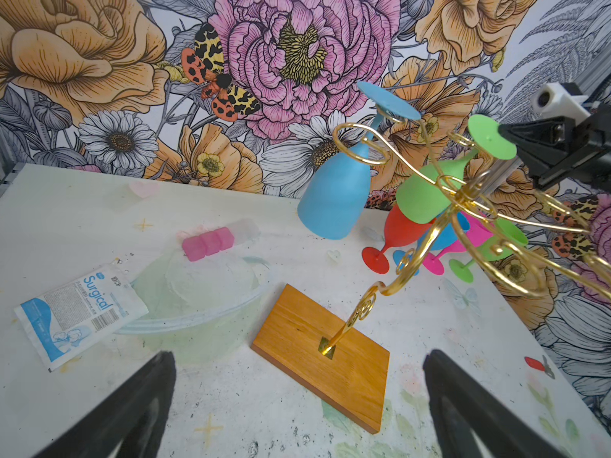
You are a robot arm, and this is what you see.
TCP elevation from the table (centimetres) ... 31
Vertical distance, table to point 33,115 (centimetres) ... 8
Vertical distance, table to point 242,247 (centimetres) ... 0
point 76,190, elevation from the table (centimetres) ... 0
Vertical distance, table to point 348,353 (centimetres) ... 2
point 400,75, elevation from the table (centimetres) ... 33
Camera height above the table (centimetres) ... 40
